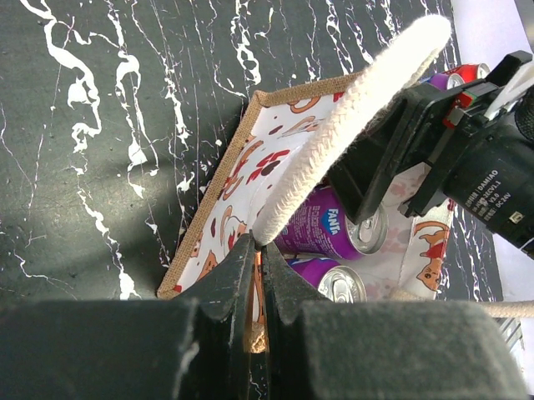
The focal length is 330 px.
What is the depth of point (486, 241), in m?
0.671
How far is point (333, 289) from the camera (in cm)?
23.3
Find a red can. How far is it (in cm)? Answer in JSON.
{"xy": [476, 68], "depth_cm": 41.1}
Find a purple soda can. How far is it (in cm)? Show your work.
Location: (319, 228)
Opposite edges: (328, 256), (334, 195)
Size in pixels = sqrt((334 - 328)^2 + (256 - 195)^2) = 61 px
Actual size ≈ 5.0 cm
Distance from the camera = focal length * actual size / size in pixels = 330 * 5.0 / 61 = 27.0 cm
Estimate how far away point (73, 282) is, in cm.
23.8
